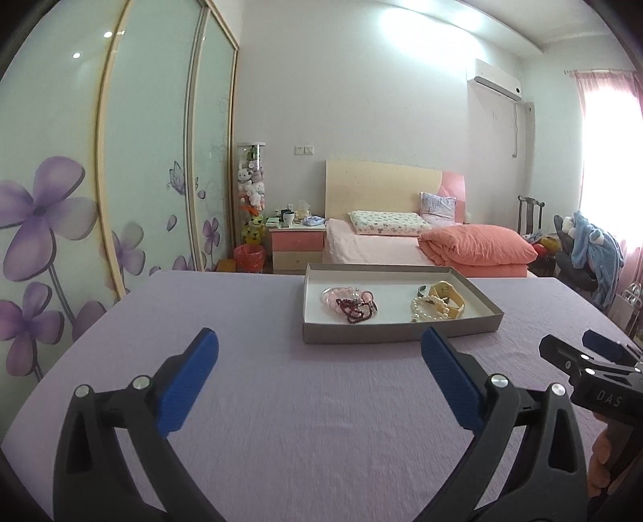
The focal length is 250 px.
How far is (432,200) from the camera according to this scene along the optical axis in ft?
7.001

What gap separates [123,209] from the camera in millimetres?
748

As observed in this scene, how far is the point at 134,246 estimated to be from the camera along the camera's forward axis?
84.1 centimetres

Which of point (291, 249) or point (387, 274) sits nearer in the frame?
point (387, 274)

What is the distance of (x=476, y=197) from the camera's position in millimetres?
2333

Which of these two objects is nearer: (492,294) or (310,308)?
(310,308)

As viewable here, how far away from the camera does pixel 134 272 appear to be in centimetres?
84.2

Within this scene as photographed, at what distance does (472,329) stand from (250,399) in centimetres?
32.6

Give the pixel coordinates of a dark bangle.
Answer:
(421, 290)

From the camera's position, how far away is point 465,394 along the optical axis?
0.218 ft

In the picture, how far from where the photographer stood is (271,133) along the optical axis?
6.630 ft

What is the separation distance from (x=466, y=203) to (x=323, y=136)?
5.565 feet

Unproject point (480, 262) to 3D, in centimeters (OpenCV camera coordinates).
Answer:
(88.1, 0.0, 116.7)

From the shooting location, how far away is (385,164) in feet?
6.991

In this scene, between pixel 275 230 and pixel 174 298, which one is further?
pixel 275 230

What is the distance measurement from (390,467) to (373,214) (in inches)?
82.30

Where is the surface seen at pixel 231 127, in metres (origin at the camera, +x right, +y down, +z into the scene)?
(-0.828, -1.251, 1.926)

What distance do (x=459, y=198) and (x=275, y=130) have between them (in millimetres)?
1952
